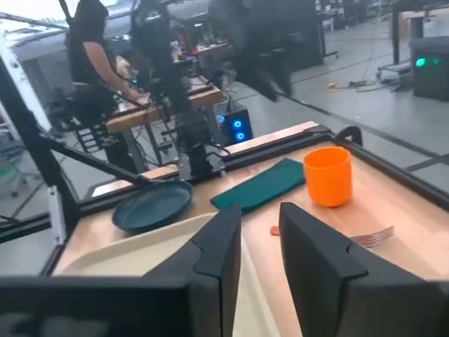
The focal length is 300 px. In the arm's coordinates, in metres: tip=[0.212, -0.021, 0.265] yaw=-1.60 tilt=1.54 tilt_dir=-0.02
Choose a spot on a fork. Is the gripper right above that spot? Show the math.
Fork: pixel (370, 240)
Where the gripper would land: below the picture
Offset right in the picture ≈ 0.145 m
Offset up in the picture ≈ 0.298 m
Picture right, in the arm's axes = (cos(yaw), sin(yaw)) = (cos(-1.60), sin(-1.60)) = (-0.029, -1.000)
Picture up, in the arm's axes = (-sin(yaw), cos(yaw)) = (1.000, -0.029)
Move = offset right · picture right + offset up · picture up = 0.145 · (-0.029, -1.000) + 0.298 · (1.000, -0.029) = (0.294, -0.154) m
Target = tip + move = (0.212, -0.021) + (0.294, -0.154) = (0.506, -0.175) m
Length of the move = √(0.294² + (-0.154)²) = 0.332 m
Lined up (within 0.02 m)? 0.332 ≥ 0.02, so no
